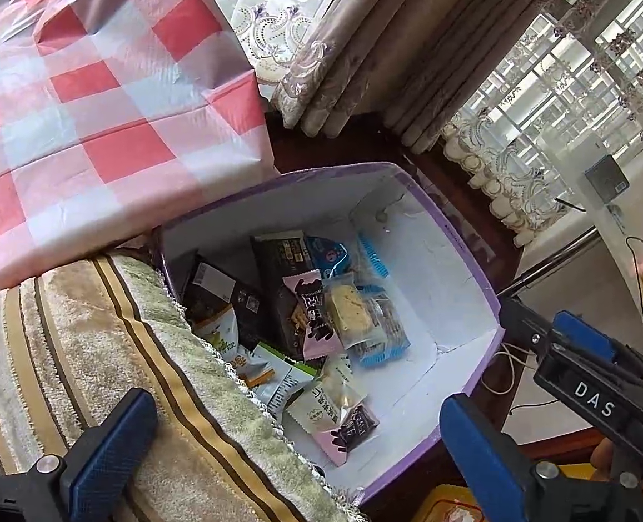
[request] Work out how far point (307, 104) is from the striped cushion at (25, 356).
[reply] about 119.1 cm
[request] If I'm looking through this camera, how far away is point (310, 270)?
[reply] about 35.9 cm
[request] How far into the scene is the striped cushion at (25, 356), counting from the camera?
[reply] about 8.5 cm
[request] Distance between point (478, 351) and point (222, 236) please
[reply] about 29.8 cm
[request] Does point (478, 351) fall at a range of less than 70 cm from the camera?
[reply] yes
